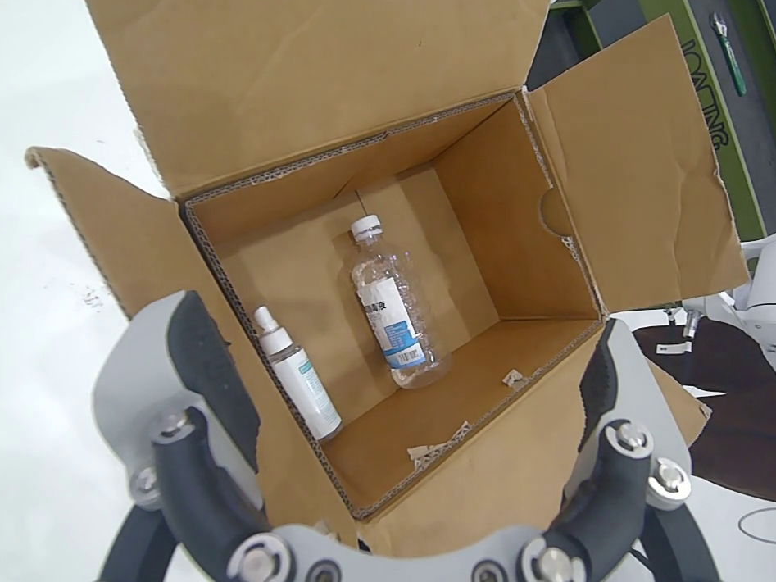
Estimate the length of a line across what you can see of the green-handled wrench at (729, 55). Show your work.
Physical span ≈ 15.6 cm
Edge pixels: (713, 13), (745, 94)
Span in the image = √((745 - 713)² + (94 - 13)²) = 87 px
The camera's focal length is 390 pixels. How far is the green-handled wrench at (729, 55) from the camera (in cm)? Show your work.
Distance from the camera = focal length × physical span / span in the image = 390 × 15.6 / 87 = 69.9 cm
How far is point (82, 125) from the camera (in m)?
0.33
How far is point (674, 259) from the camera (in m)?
0.34
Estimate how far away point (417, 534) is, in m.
0.26
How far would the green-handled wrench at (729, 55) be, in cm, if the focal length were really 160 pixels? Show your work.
Distance from the camera = focal length × physical span / span in the image = 160 × 15.6 / 87 = 28.7 cm
